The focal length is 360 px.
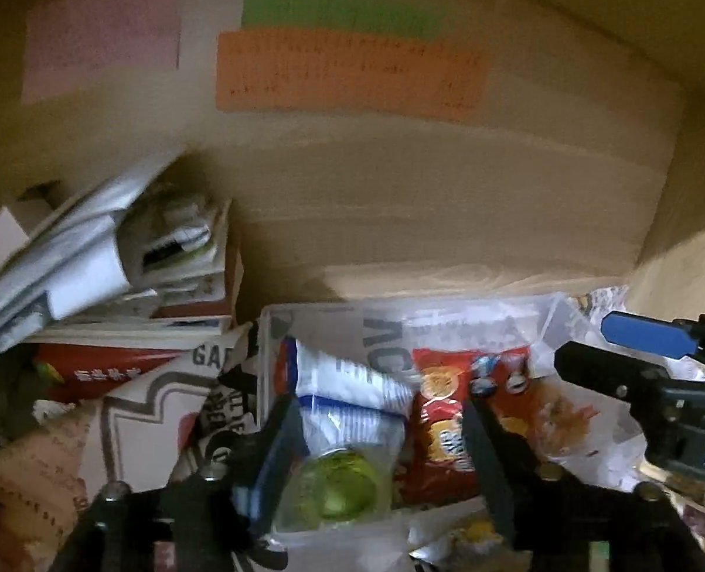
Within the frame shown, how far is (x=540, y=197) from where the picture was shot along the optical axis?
32.0cm

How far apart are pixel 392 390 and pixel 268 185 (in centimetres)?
17.7

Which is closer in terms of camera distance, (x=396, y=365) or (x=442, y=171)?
(x=442, y=171)

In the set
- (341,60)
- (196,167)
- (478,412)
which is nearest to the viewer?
(478,412)

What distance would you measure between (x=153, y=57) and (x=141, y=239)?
0.471 ft

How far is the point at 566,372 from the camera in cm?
13.6

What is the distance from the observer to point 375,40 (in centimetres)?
21.9

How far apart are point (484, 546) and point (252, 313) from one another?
0.270 meters

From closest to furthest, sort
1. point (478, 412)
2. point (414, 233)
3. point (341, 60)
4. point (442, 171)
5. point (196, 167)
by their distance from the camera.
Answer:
point (478, 412)
point (341, 60)
point (196, 167)
point (442, 171)
point (414, 233)

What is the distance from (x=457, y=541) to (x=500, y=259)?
289 mm

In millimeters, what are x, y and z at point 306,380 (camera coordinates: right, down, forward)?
(-29, 58, 216)

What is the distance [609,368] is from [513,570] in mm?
94

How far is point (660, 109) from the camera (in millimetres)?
272

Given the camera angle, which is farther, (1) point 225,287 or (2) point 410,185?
(2) point 410,185

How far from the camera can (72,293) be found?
4.59 inches

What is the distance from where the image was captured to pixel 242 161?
0.253m

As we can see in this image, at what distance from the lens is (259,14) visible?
0.635 ft

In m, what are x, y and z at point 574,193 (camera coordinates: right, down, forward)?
(0.233, -0.103, 0.323)

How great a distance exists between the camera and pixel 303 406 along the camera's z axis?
8.00 inches

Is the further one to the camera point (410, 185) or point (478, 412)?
point (410, 185)

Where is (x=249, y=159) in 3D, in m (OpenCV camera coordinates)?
(-0.079, -0.096, 0.253)

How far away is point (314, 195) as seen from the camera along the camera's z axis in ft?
0.922

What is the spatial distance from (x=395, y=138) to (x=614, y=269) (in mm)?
360
